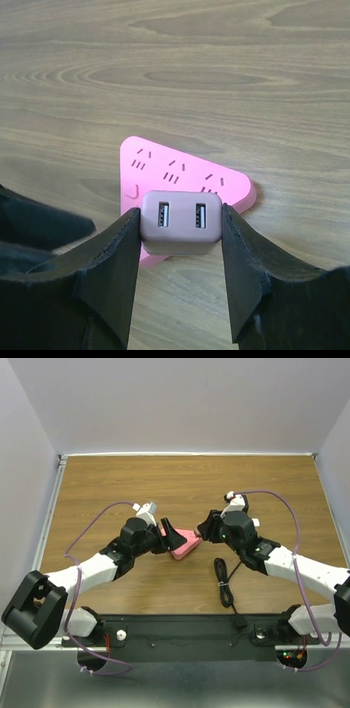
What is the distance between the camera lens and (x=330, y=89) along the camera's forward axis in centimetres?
25.8

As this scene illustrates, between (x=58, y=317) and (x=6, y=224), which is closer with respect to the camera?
(x=58, y=317)

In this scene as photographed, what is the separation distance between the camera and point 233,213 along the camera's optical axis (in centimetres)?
13.0

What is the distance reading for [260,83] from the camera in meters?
0.29

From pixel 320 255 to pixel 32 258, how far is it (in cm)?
21.4

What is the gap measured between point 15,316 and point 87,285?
0.02 meters

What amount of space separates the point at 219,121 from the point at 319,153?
0.341 feet

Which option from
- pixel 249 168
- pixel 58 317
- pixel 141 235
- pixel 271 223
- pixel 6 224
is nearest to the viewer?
pixel 58 317

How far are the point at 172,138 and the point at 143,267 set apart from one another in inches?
5.66

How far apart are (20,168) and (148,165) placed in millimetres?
245

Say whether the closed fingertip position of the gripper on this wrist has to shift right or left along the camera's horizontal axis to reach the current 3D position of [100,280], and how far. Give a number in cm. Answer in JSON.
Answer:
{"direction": "left", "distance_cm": 2.5}

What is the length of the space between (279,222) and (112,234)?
0.619 ft

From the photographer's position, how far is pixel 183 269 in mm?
286

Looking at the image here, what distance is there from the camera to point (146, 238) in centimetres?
13.6

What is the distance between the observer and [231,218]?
0.12 meters

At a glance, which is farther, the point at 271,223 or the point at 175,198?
the point at 271,223

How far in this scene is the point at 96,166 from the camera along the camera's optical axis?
0.37 m

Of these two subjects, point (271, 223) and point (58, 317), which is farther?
point (271, 223)

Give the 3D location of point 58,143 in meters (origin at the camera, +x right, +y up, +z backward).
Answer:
(-0.160, 0.044, -0.408)

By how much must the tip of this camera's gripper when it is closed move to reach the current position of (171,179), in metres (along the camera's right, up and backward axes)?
(-0.007, 0.016, -0.126)

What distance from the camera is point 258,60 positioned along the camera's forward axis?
297mm

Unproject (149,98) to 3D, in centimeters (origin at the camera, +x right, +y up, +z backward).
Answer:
(-3.0, 9.2, -35.2)

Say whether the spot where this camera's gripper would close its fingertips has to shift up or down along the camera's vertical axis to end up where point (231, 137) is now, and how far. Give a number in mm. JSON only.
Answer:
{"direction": "up", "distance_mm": 59}

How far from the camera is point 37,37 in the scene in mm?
486

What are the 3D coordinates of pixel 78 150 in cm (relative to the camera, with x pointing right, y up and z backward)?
(-12.6, 3.2, -38.7)

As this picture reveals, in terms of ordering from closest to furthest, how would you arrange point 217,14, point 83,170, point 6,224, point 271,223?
point 6,224, point 271,223, point 217,14, point 83,170

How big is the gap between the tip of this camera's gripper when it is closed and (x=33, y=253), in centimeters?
8.8
